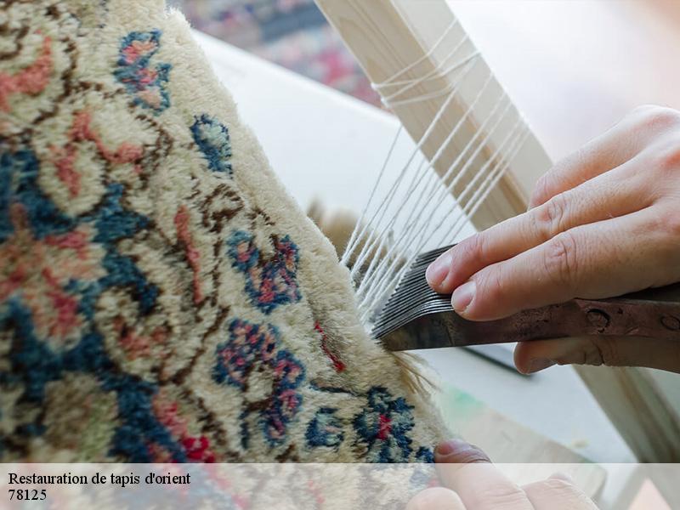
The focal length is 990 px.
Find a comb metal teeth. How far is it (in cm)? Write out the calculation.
Location: (411, 297)
Edges: (379, 337), (453, 245)
Apparent span = √((453 - 379)² + (337 - 245)²) = 118 px
Physical span ≈ 3.6 cm
Distance = focal length × physical span / apparent span = 990 × 3.6 / 118 = 30.2 cm
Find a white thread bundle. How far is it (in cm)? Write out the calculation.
Location: (425, 188)
Edges: (361, 318), (478, 55)
Apparent span = √((478 - 361)² + (318 - 55)²) = 288 px
Physical span ≈ 10.4 cm
Distance = focal length × physical span / apparent span = 990 × 10.4 / 288 = 35.8 cm
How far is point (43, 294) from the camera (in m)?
0.23
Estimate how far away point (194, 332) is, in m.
0.25
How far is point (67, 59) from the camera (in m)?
0.24
